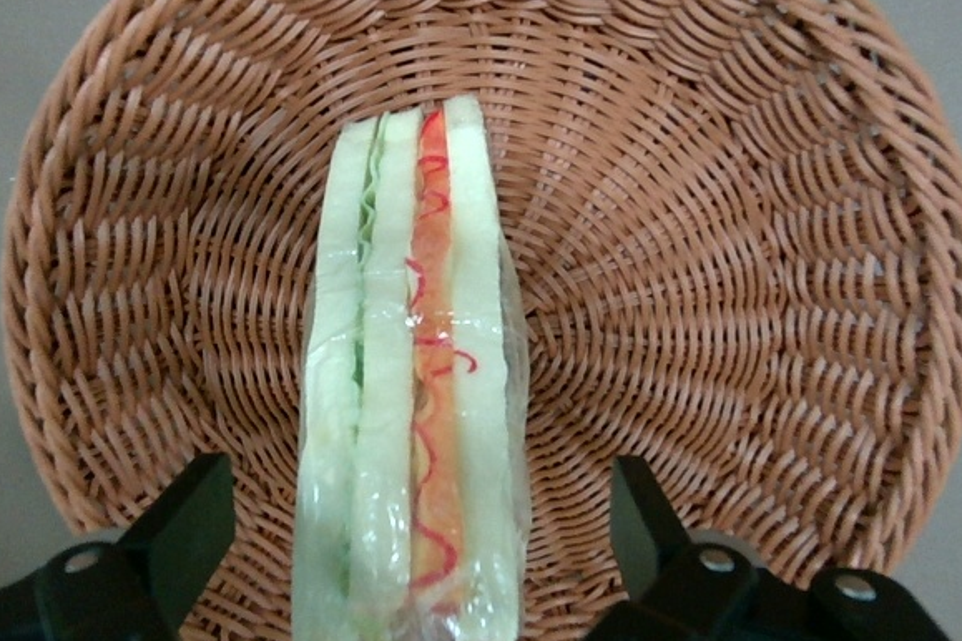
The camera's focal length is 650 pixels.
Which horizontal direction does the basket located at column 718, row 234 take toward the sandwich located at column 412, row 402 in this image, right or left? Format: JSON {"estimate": "left"}
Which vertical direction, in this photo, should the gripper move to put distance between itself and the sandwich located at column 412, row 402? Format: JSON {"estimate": "down"}
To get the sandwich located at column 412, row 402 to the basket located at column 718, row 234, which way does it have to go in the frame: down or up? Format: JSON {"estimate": "up"}
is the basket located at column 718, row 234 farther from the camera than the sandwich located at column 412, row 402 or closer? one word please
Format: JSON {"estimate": "farther"}
